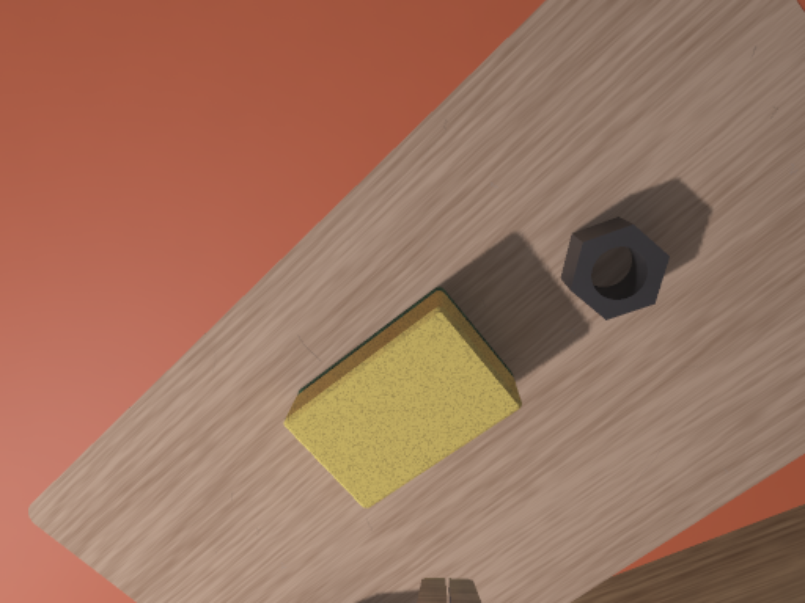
Does point x=533, y=420 lie left or right of the jaws? Tell me briefly. -> My answer: right.
Determine the axial distance between the fingertips and point x=419, y=98. Tell me briefly. -> 0.158 meters or so.
To reach the nut at pixel x=632, y=285, how far do I go left or right, up or down, forward or back? Answer in a sentence. -> Go 0.093 meters to the right, 0.034 meters up and 0.145 meters forward.
how far do I still have to push forward to be even with the sponge at pixel x=403, y=399
Tell me briefly. -> Roughly 0.129 meters ahead of the tips.
Determine the left-right offset of the sponge at pixel x=403, y=399 from the fingertips. Tell me briefly. -> About 0.012 meters to the left.
Along the approach direction, how far is point x=533, y=420 past the fingertips? Tell me briefly. -> Around 0.162 meters to go.
How much should the claw move across and up or down to aim at point x=419, y=98? Reply in plain English. -> 0.005 meters to the left and 0.116 meters up in the gripper's own frame.
What move in the plane at right angles to the fingers makes the tool tip face point x=428, y=57 head-on? Tell me briefly. -> 0.001 meters to the left and 0.133 meters up.
